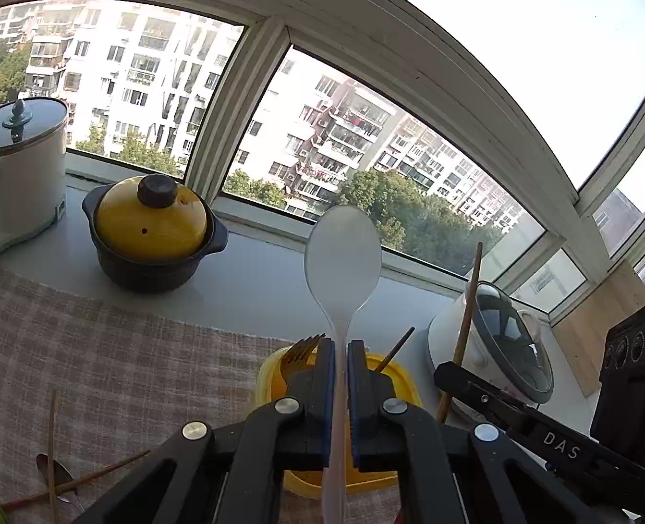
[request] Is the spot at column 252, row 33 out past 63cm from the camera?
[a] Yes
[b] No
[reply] b
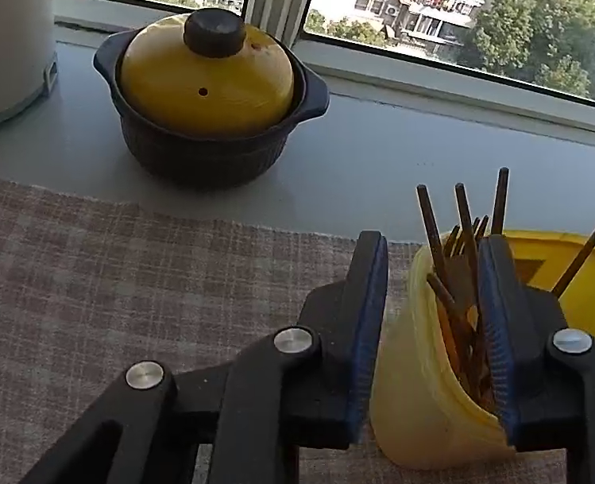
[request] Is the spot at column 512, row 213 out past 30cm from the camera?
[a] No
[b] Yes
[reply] b
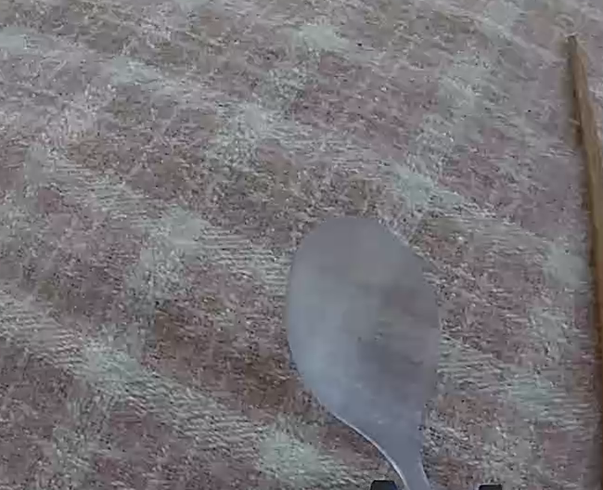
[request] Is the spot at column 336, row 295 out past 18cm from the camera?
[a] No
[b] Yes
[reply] a
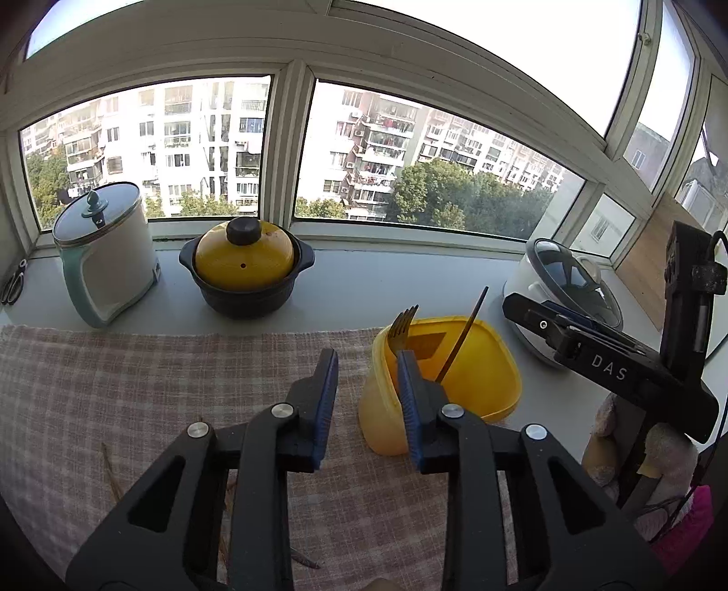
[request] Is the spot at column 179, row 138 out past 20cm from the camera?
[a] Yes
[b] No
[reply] a
